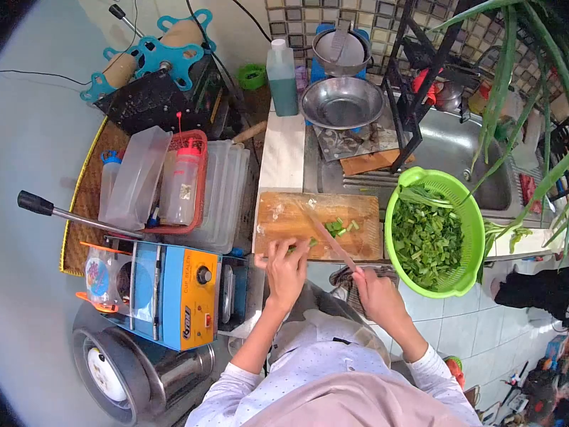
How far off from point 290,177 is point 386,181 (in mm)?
245

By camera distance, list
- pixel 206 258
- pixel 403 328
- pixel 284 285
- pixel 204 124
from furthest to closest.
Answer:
pixel 204 124 → pixel 206 258 → pixel 284 285 → pixel 403 328

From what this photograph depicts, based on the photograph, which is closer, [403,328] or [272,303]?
[403,328]

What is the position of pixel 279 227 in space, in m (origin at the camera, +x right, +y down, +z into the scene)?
(-0.010, 0.027, 0.434)

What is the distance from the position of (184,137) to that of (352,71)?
0.423 metres

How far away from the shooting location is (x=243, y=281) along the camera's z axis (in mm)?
625

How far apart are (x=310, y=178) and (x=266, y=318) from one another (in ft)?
1.089

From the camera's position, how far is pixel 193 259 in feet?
1.283

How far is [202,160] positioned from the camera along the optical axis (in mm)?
475

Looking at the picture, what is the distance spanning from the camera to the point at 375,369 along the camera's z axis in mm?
236

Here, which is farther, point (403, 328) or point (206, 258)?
point (206, 258)

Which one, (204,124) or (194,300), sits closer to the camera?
(194,300)

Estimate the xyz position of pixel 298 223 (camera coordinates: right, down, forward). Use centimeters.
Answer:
(2.8, 2.0, 43.2)

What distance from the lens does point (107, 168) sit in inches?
17.76

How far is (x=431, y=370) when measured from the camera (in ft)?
0.759

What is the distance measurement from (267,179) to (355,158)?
0.736 feet

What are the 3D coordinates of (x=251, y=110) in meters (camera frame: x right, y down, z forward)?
(-0.114, -0.352, 0.685)

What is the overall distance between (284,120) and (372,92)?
0.830 feet

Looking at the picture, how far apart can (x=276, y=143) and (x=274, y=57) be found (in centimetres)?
22.8

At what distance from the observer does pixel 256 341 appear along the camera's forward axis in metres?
0.345

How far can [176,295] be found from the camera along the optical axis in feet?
1.136

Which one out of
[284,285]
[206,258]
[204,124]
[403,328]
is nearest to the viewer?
[403,328]

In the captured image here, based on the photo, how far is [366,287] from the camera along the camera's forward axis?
33.0 centimetres
